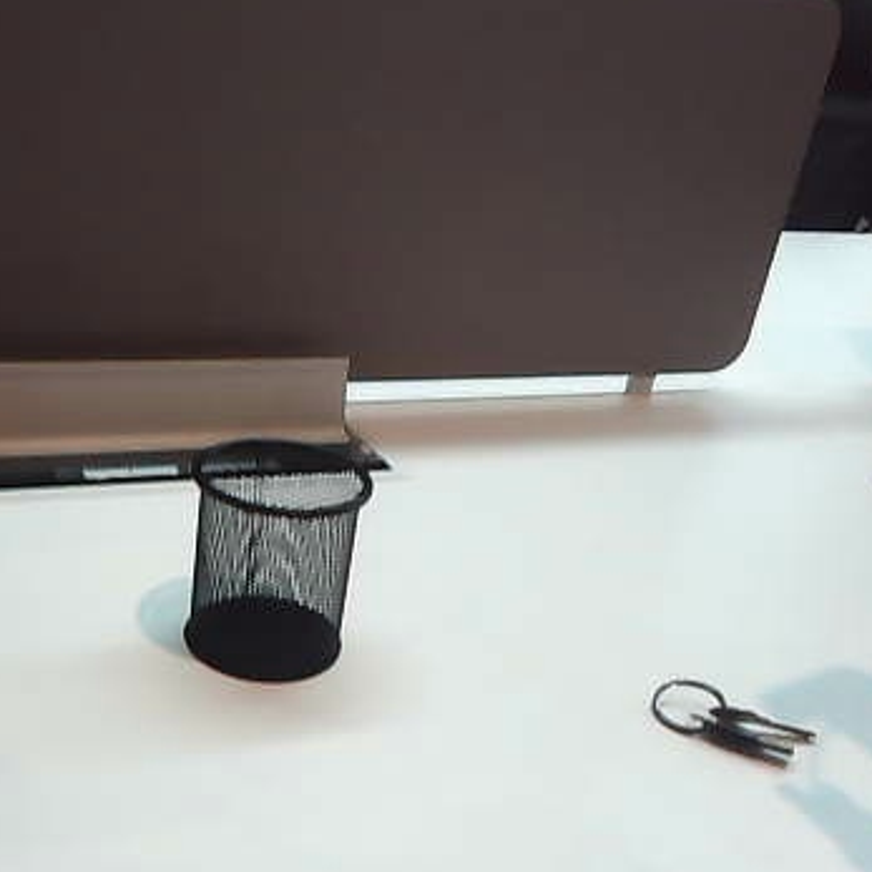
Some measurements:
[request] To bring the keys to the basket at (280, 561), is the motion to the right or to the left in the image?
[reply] left
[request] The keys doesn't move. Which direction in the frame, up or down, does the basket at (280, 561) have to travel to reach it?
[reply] down
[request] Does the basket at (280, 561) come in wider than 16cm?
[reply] No
